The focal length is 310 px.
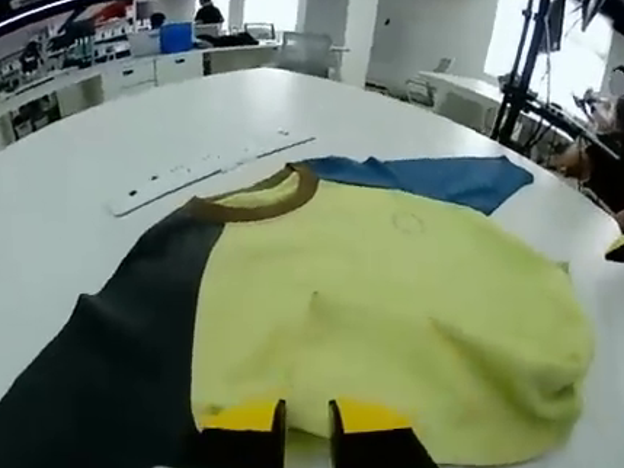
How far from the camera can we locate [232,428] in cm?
8.2

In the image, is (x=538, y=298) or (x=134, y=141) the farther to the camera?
(x=134, y=141)

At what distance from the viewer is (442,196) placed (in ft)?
1.08

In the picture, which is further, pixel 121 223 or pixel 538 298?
pixel 121 223

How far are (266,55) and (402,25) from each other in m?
2.88

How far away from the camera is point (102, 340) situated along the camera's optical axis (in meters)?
0.14

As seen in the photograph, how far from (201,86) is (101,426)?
2.586 feet

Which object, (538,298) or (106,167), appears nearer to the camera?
(538,298)

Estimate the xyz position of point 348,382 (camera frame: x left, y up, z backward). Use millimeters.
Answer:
(-19, -74, -140)

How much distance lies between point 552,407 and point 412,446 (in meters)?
0.13

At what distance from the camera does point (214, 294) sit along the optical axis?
181 mm

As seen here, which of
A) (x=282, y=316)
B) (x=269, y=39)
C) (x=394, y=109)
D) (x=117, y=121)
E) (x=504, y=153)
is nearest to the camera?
(x=282, y=316)

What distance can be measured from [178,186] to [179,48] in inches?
91.41

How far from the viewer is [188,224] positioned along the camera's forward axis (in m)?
0.23

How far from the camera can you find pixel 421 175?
0.37 metres

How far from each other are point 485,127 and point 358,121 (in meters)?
1.87

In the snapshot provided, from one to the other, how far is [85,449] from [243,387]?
0.10 m

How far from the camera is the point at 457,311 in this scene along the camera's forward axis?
0.621 feet

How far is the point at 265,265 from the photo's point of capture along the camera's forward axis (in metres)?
0.21

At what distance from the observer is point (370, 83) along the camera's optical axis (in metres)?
4.63

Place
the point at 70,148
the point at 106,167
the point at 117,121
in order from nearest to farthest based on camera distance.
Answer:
1. the point at 106,167
2. the point at 70,148
3. the point at 117,121

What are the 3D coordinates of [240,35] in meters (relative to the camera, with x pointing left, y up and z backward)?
(0.601, 1.772, -2.246)

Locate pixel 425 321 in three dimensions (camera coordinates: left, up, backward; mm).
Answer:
(-71, -53, -175)
